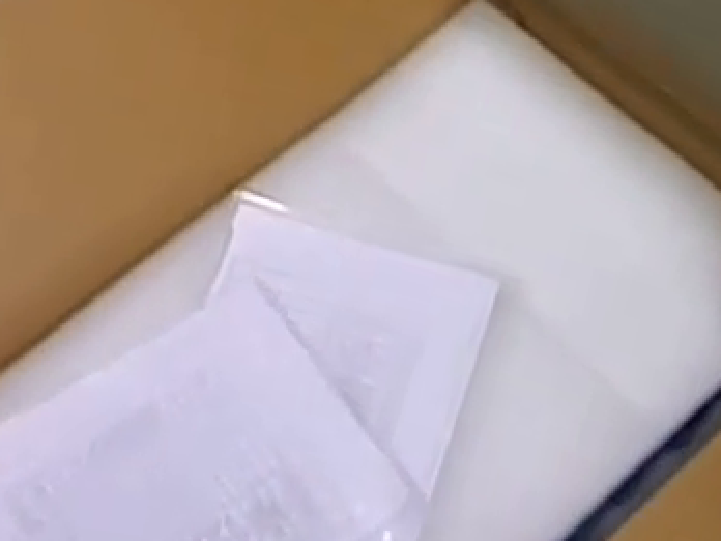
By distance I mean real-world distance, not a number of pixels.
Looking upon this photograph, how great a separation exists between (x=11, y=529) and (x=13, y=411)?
0.221 feet

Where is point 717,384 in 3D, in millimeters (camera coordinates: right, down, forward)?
(184, 59, 705)

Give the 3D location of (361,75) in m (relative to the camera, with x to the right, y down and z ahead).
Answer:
(0.001, -0.114, 0.812)

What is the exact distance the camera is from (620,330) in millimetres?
720

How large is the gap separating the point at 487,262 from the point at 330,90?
5.75 inches

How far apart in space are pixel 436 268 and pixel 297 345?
8.6 centimetres

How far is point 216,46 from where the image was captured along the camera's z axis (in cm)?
77.3

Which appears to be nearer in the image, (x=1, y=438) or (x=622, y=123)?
(x=1, y=438)

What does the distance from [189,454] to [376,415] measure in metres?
0.096

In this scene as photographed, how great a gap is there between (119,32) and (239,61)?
0.227 feet

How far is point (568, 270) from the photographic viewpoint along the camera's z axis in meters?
0.735

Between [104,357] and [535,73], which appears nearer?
[104,357]

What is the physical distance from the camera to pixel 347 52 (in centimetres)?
80.9

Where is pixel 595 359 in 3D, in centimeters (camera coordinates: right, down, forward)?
(12.3, 4.7, 71.8)

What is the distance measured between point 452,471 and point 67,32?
1.015 ft

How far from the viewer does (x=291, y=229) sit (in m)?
0.749

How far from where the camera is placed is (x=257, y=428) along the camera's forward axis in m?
0.701

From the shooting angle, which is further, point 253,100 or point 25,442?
point 253,100

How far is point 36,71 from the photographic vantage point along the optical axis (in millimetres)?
738

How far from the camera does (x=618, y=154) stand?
0.772m

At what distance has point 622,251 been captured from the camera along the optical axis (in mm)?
736
